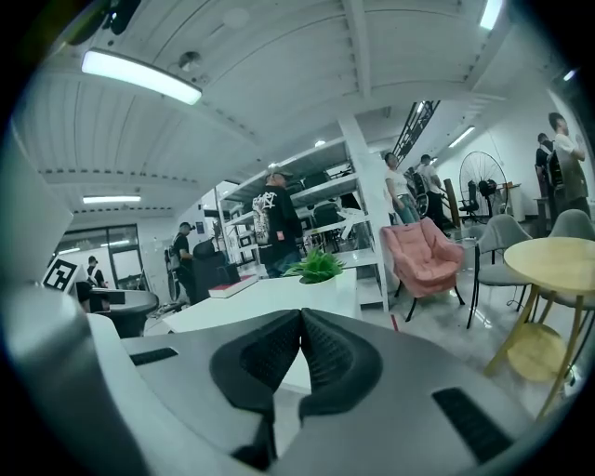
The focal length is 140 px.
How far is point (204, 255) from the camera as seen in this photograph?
1222mm

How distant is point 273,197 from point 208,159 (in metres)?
2.380

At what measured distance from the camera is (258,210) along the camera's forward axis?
1206 millimetres

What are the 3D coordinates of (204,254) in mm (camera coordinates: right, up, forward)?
(-932, -159, 1221)

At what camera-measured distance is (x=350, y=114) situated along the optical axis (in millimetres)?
1658

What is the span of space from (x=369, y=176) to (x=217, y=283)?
2061mm

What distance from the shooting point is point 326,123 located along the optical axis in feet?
6.293

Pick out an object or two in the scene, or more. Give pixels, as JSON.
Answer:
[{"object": "plant", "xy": [316, 265]}]

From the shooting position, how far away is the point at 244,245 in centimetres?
214.3

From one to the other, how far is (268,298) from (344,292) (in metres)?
0.324

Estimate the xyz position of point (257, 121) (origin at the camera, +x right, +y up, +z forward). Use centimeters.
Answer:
(-70.0, 189.7, 184.4)

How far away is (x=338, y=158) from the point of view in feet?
5.517

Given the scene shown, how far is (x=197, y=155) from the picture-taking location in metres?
2.111

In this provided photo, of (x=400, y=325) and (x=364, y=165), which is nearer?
(x=400, y=325)

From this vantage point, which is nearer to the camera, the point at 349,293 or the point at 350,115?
the point at 349,293

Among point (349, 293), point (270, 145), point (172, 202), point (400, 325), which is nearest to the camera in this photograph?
point (349, 293)

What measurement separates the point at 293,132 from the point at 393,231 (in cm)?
222.9

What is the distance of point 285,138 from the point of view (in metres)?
2.188
